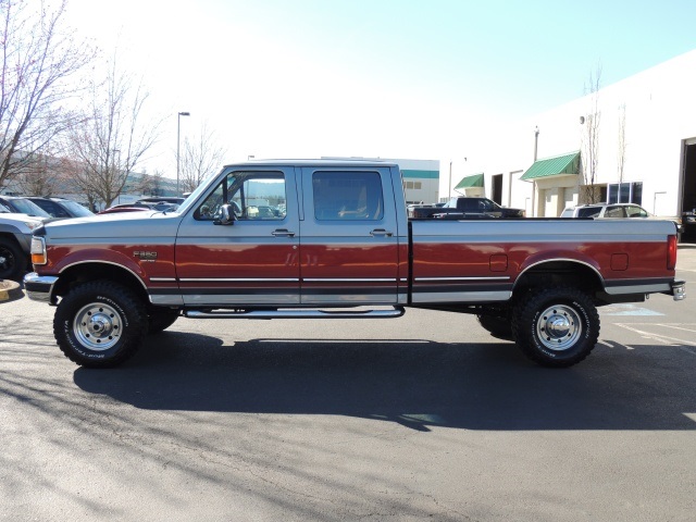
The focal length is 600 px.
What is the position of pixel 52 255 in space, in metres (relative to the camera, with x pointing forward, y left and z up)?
(6.21, 3.05, 0.06)

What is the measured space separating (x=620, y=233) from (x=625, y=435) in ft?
8.58

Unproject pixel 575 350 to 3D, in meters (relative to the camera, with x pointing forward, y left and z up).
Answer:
(6.50, -2.46, -0.97)

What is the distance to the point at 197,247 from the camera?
6215mm

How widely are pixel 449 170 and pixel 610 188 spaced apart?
1296 inches

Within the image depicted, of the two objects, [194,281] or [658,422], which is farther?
[194,281]

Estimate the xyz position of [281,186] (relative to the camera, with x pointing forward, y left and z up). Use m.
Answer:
(6.45, 0.72, 0.80)

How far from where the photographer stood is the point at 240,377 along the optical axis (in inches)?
238

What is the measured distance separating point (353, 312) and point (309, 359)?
0.85m

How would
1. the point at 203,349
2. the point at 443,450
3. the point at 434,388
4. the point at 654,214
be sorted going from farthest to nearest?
1. the point at 654,214
2. the point at 203,349
3. the point at 434,388
4. the point at 443,450

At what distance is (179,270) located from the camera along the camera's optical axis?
6238mm

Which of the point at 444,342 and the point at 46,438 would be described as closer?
the point at 46,438

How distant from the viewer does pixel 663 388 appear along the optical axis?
19.0ft

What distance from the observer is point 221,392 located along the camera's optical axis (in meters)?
5.59

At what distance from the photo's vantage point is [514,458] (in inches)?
165

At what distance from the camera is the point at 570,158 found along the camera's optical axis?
34469 mm

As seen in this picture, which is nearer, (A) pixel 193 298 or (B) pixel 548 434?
(B) pixel 548 434

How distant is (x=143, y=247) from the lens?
6.20m

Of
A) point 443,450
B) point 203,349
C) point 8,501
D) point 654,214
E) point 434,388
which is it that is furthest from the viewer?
point 654,214

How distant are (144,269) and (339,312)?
209cm

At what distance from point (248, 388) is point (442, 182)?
64.0 m

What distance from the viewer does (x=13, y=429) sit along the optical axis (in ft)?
15.0

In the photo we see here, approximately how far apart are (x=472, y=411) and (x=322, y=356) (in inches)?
90.0
